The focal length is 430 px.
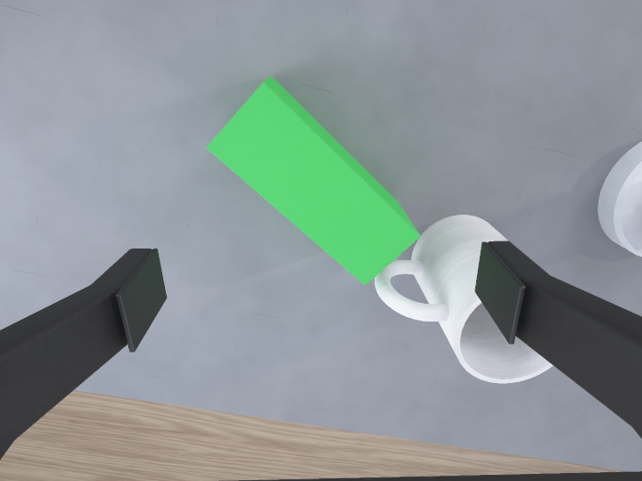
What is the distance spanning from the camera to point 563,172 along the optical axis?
11.78 inches

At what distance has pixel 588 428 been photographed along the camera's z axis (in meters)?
0.40

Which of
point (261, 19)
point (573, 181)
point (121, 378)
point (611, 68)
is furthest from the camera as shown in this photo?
point (121, 378)

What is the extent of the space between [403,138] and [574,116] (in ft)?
0.38

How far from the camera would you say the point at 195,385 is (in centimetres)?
35.8

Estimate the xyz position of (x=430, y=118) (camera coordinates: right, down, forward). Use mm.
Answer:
(71, -80, 280)

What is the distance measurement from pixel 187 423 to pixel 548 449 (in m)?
1.05

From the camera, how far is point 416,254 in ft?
1.01

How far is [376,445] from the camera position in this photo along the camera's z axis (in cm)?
128.4

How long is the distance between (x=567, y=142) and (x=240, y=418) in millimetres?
1153

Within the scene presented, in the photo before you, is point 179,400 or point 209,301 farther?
point 179,400

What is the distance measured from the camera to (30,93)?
0.857ft

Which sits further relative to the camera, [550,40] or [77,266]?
[77,266]

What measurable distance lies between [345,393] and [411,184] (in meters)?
0.19

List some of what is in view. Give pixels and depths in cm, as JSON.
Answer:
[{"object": "mug", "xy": [453, 289], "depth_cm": 24.5}, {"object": "block", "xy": [314, 182], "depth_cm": 22.6}]

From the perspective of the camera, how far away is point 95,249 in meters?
0.30

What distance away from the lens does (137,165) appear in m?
0.28

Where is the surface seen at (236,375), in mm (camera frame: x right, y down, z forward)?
(-70, 112, 356)
